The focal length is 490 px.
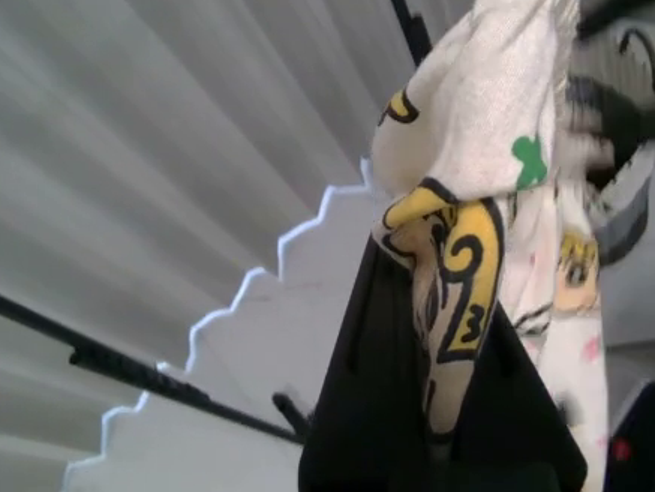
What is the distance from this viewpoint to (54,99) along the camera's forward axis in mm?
1085

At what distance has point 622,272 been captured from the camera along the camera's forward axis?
3.704ft

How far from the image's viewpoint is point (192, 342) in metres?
1.65

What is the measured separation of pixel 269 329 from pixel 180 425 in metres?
0.38

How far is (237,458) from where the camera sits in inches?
53.59

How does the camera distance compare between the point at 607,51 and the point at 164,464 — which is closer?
the point at 607,51

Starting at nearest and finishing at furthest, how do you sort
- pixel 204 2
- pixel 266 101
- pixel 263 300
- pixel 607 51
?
pixel 607 51 → pixel 204 2 → pixel 266 101 → pixel 263 300

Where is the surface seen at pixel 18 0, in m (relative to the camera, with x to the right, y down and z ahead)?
(-0.585, -0.468, 0.965)

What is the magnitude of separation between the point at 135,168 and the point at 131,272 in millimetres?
309

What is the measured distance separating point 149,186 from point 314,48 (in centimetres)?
58.2

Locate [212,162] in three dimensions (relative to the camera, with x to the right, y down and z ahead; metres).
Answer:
(-0.317, -0.232, 1.384)

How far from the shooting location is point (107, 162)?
3.980 feet

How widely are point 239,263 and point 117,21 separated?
77.9 cm

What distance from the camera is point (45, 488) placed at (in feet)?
4.98

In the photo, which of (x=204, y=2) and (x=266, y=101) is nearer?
(x=204, y=2)

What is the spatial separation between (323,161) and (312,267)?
13.73 inches

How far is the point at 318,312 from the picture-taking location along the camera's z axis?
149.4 cm

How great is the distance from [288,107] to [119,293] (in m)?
0.71

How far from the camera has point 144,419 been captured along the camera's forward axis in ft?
5.19

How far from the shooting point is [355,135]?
1.61m

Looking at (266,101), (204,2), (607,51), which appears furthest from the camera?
(266,101)

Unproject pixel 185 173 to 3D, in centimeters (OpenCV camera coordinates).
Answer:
(-37.9, -19.6, 134.5)
